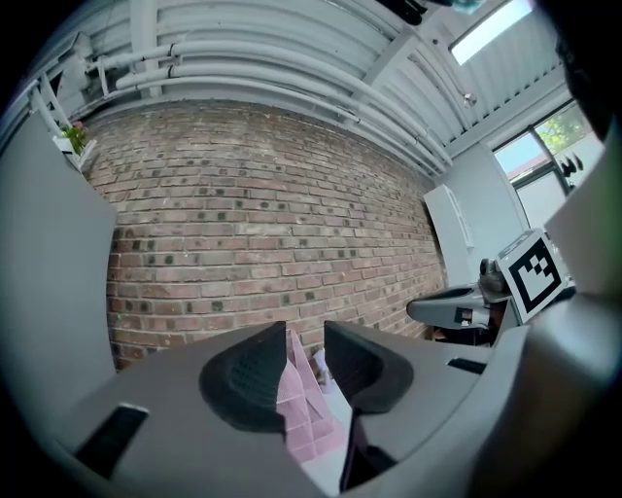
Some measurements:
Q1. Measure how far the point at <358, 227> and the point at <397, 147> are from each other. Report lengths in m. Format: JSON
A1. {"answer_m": 1.457}

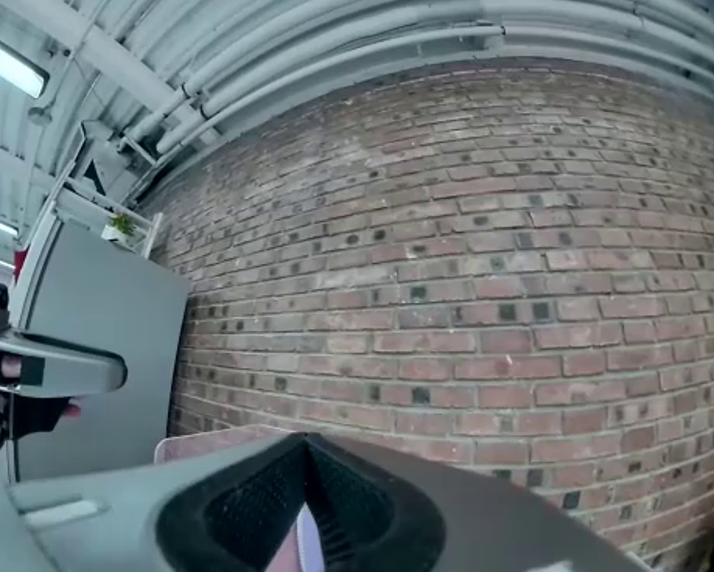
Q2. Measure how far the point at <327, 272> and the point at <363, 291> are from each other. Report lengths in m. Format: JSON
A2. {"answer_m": 0.123}

